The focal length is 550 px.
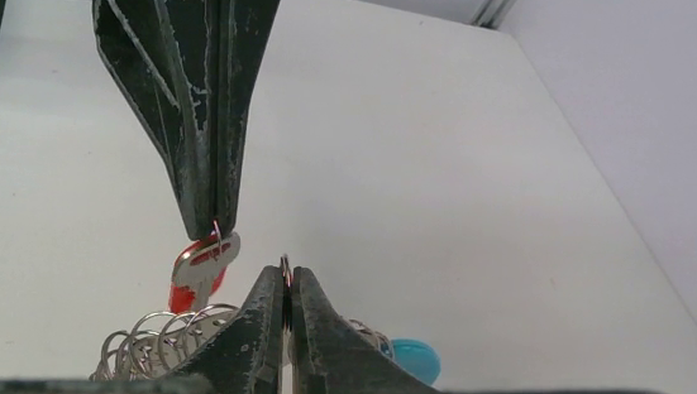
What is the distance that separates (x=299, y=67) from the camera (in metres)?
0.618

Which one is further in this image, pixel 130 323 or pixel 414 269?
pixel 414 269

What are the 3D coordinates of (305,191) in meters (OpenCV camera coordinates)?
(-0.041, -0.005, 0.502)

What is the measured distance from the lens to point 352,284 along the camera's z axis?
1.505ft

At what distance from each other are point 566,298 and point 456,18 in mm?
539

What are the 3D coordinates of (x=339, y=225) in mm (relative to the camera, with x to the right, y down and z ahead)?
(-9, 26, 493)

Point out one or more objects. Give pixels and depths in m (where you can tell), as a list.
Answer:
- key [203,265]: 0.166 m
- keyring [156,337]

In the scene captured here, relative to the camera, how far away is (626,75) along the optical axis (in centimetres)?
70.6

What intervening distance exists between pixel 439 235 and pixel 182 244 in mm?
250

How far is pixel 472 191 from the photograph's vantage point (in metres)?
0.603

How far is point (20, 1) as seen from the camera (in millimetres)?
508

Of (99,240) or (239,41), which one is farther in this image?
(99,240)

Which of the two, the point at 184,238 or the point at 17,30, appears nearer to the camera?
the point at 184,238

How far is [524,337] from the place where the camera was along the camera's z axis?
50.0 cm

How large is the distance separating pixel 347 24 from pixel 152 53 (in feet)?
1.926

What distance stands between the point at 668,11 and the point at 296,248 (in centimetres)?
52.6

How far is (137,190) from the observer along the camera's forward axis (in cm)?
42.9

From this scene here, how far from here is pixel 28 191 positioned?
0.389m
